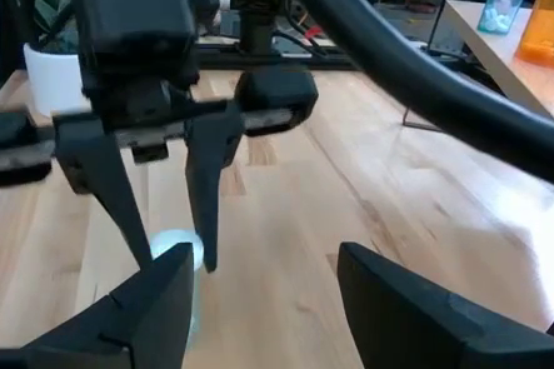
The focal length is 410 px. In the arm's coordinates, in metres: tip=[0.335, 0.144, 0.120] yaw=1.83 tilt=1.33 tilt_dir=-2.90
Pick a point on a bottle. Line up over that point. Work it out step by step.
Bottle: pixel (492, 18)
Going straight down, the gripper lands: below the picture
Error right in the picture ~ 0.190 m
Error up in the picture ~ 0.259 m
Picture right, in the arm's axes = (cos(yaw), sin(yaw)) = (cos(1.83), sin(1.83)) = (-0.256, 0.967)
Picture up, in the arm's axes = (-sin(yaw), cos(yaw)) = (-0.967, -0.256)
Move = error right * picture right + error up * picture up = 0.190 * (-0.256, 0.967) + 0.259 * (-0.967, -0.256) = (-0.299, 0.117) m
Goal = tip + move = (0.335, 0.144) + (-0.299, 0.117) = (0.036, 0.261) m
Distance to move = sqrt((-0.299)**2 + 0.117**2) = 0.321 m
Lined up before the move (within 0.02 m)? 0.321 >= 0.02, so no
